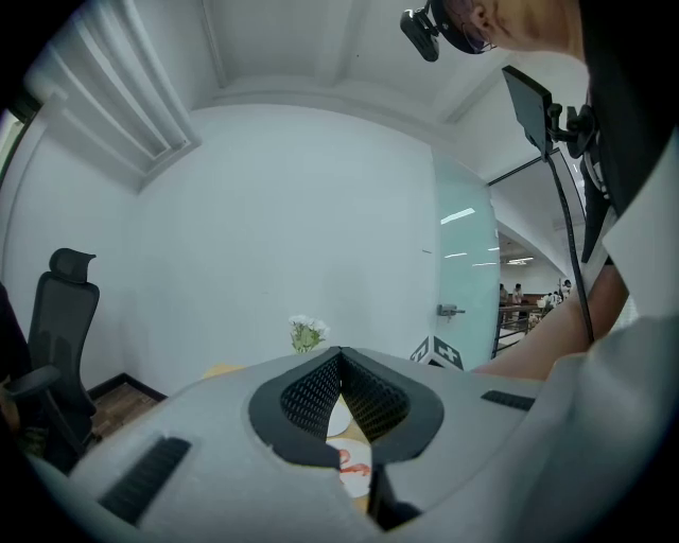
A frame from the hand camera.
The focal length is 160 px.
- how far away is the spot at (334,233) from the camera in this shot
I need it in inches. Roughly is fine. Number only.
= 38
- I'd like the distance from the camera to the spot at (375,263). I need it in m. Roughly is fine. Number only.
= 1.01
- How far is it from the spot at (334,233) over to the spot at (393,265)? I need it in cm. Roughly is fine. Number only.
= 44
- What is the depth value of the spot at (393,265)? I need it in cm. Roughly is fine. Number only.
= 103
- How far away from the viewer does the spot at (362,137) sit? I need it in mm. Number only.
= 1079
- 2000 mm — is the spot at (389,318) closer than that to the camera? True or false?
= True.
